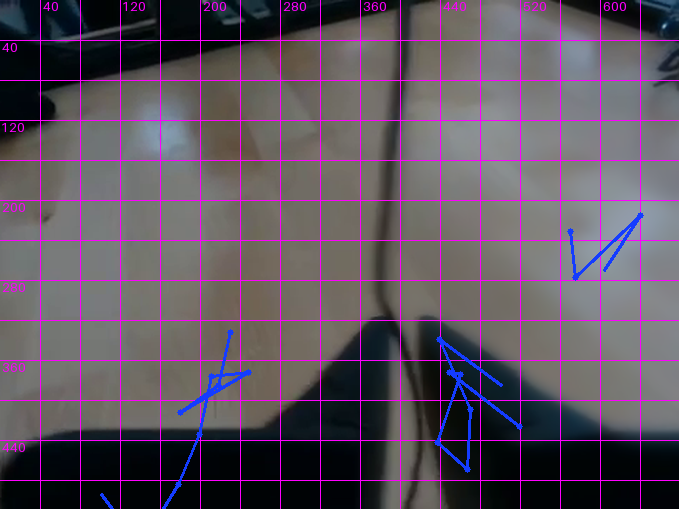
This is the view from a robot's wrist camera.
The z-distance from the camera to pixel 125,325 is 8.2 inches.
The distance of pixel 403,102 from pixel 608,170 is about 5.5 inches.
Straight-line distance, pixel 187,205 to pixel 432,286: 6.0 inches.
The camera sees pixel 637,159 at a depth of 9.8 inches.
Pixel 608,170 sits 9.6 inches from the camera.
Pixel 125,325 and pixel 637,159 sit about 10.9 inches from each other.
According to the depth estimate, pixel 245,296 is 8.3 inches from the camera.
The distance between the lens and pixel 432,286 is 7.9 inches.
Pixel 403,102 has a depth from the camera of 12.5 inches.
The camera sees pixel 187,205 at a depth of 10.7 inches.
